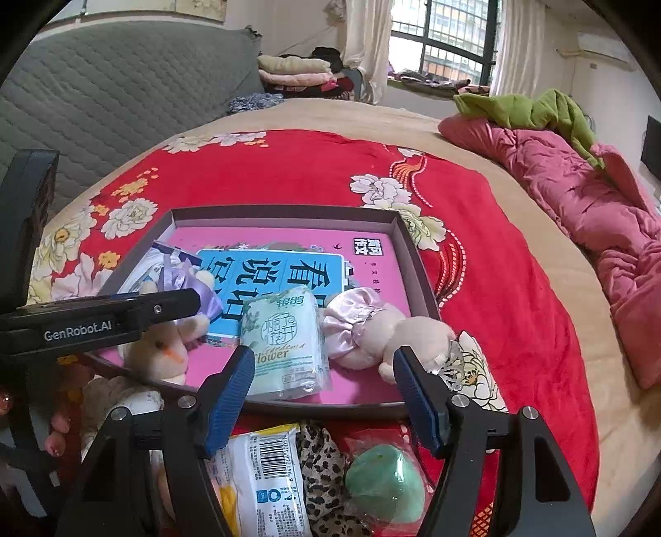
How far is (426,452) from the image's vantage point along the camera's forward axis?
13.5 cm

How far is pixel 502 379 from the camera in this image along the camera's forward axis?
17.4 cm

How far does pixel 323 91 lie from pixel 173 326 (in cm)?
183.5

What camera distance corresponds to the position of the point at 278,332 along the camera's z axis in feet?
0.52

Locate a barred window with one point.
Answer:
(448, 39)

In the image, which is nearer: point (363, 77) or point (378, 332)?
point (378, 332)

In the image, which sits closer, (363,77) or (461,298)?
(461,298)

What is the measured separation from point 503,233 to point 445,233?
0.13 metres

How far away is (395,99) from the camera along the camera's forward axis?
2070 mm

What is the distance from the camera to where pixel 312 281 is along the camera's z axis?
0.24m

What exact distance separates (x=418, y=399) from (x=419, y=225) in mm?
285

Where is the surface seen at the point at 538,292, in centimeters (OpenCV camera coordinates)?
(27.1, 1.2, 24.2)

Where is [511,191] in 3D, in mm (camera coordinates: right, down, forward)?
(507, -252, 528)

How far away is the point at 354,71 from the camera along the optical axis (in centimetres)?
178.3

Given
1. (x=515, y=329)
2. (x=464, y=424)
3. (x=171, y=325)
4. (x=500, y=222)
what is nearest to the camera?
(x=464, y=424)

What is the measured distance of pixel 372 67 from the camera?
174.4 centimetres

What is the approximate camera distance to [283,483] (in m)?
0.10

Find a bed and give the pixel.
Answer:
(313,174)

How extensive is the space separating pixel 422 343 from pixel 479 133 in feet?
3.10
